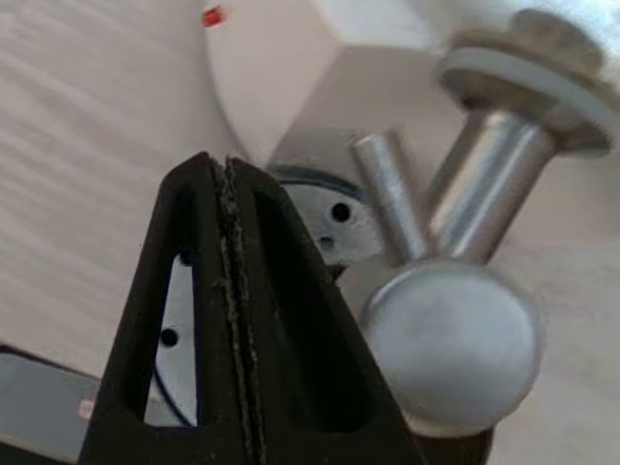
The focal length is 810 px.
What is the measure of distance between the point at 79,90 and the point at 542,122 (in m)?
0.277

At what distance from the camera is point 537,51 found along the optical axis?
141 millimetres

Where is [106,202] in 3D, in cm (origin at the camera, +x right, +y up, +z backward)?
(-9.7, 1.4, -37.5)

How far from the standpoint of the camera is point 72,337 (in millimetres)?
371

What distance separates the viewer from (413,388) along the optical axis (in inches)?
4.81

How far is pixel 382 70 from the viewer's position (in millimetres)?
164

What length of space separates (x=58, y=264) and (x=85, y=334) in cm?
3.6

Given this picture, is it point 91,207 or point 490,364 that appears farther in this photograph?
point 91,207

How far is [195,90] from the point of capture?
1.255 feet

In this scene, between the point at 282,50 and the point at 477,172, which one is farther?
the point at 282,50

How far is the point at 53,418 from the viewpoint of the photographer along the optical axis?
2.866 ft

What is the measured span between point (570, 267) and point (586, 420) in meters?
0.070

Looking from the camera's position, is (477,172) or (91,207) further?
(91,207)

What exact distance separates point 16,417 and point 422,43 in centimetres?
83.5

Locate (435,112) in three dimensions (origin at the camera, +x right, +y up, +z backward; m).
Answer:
(0.026, 0.026, -0.184)

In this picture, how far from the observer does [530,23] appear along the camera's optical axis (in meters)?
0.141

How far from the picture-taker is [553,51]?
0.458 ft

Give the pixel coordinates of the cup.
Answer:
(473,463)
